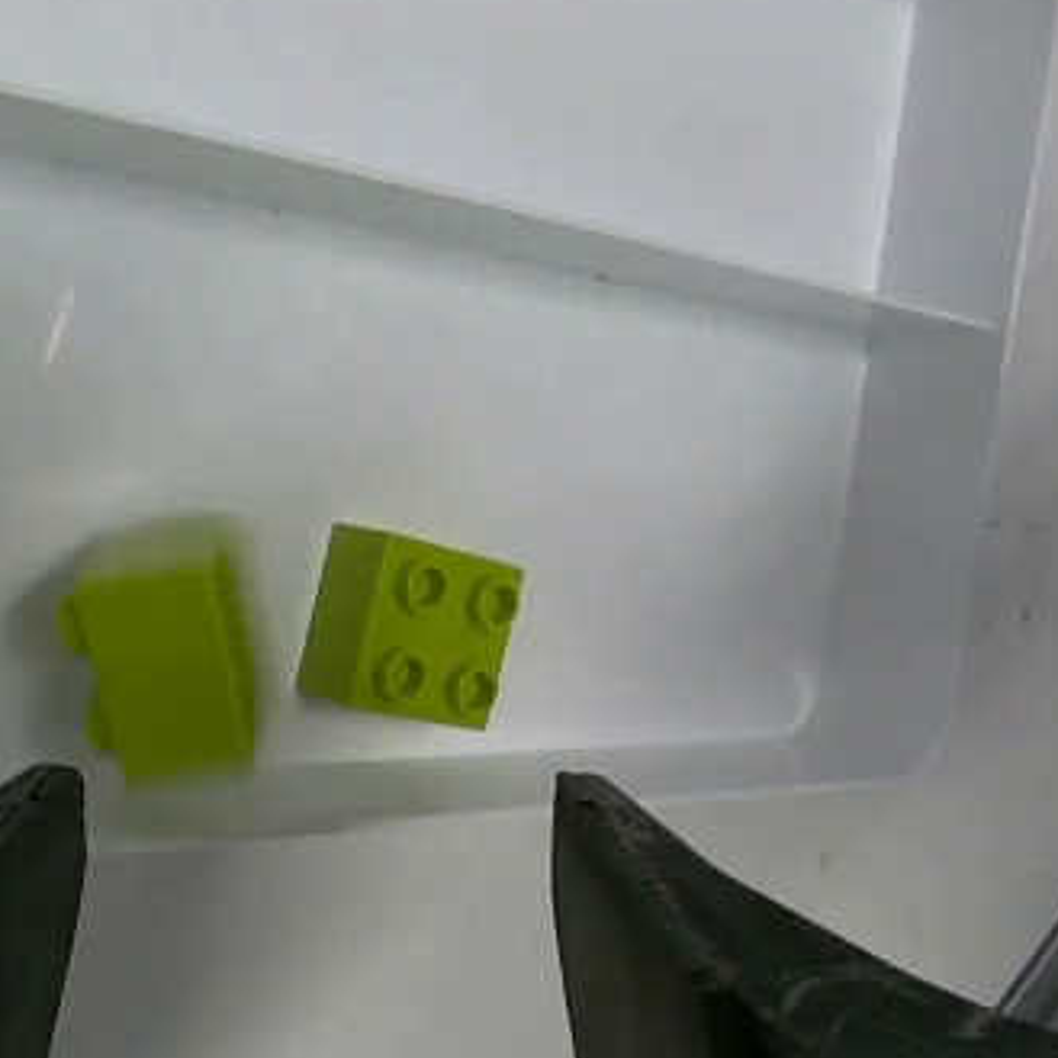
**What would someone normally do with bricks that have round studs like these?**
They are toy building bricks, normally clipped together to make things in play.

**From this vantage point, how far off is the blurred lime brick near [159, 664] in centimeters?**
~19.7 cm.

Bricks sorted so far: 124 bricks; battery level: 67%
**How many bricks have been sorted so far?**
So far, 124 bricks have been sorted.

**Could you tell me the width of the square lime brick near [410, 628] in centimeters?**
~3.6 cm.

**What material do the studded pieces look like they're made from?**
Smooth, hard plastic

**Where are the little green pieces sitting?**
In a white tray with a divider

